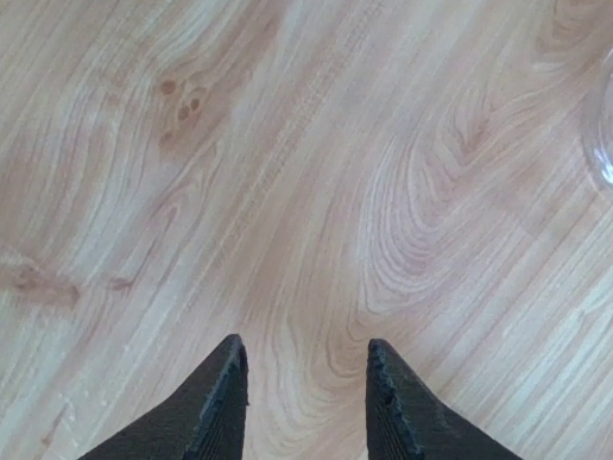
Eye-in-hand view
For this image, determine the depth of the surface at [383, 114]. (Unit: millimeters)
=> 295 mm
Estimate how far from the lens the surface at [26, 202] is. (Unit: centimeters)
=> 29.4 cm
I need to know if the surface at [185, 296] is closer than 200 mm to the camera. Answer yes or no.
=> No
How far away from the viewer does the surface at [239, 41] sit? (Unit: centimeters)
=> 28.4 cm
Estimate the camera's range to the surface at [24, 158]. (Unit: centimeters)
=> 29.0 cm
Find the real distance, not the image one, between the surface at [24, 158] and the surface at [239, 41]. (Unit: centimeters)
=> 9.2 cm
